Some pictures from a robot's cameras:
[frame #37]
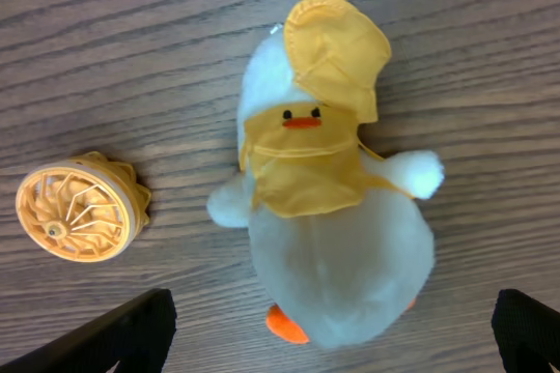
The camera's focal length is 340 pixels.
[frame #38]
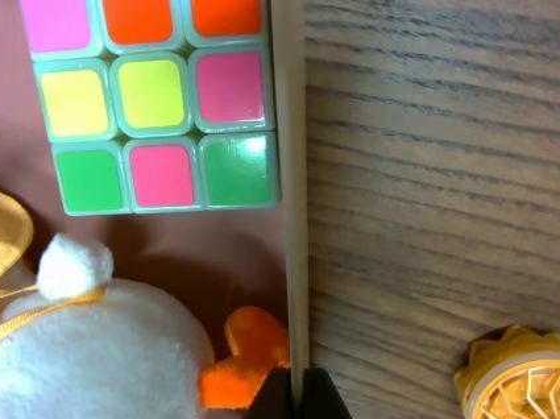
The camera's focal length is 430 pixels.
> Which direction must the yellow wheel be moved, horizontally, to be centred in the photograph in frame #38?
left
